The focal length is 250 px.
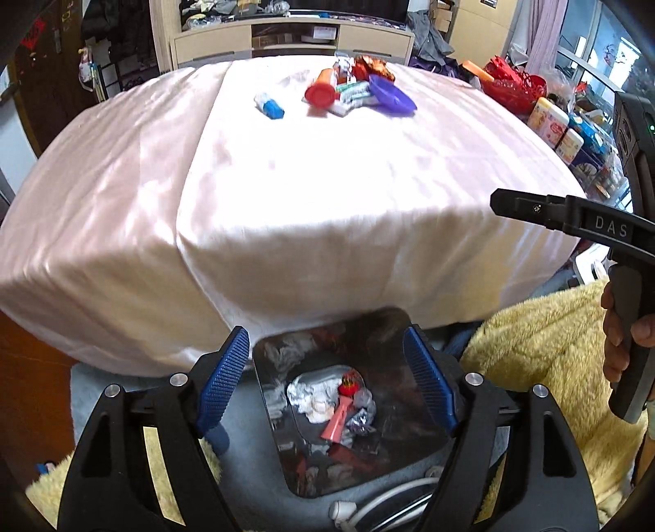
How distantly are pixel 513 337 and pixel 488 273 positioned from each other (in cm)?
12.3

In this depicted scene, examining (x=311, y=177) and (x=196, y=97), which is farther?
(x=196, y=97)

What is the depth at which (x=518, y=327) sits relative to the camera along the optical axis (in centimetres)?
30.0

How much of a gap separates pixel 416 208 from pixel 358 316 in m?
0.16

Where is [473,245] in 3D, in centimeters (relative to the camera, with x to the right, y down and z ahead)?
(14.7, -1.8, 22.4)

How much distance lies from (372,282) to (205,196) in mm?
162

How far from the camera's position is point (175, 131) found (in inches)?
8.37

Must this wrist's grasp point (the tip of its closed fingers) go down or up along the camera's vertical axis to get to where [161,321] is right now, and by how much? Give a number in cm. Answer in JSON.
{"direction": "down", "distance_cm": 2.2}

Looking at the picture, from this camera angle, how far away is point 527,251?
0.871ft

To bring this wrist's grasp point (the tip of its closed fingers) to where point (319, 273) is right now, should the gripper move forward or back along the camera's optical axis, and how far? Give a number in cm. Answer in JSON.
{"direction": "forward", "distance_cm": 7.2}

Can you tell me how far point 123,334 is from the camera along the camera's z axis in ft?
0.67

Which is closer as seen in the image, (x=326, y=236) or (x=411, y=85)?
(x=326, y=236)

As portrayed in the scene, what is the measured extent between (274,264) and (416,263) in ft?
0.43

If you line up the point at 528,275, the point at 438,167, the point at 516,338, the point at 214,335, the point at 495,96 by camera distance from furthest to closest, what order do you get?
the point at 495,96 > the point at 528,275 > the point at 516,338 > the point at 214,335 > the point at 438,167

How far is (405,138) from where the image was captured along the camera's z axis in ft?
0.77

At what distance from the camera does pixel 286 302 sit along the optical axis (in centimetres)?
22.8

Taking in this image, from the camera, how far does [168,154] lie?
0.19 metres

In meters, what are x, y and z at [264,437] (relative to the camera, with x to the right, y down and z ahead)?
(-0.118, 0.322, 0.374)

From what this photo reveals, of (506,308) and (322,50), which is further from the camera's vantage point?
(322,50)

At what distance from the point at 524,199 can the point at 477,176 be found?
116 mm

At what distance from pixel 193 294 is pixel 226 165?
0.11 meters

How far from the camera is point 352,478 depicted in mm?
319

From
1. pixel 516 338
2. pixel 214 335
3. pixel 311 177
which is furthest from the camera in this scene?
pixel 516 338

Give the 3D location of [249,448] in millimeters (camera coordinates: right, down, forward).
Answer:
(-147, 343, 358)

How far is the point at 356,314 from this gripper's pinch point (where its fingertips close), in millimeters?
166

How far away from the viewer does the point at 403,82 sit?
0.38m

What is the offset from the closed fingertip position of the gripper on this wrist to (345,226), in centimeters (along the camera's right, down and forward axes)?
(1.2, -6.0, 3.9)
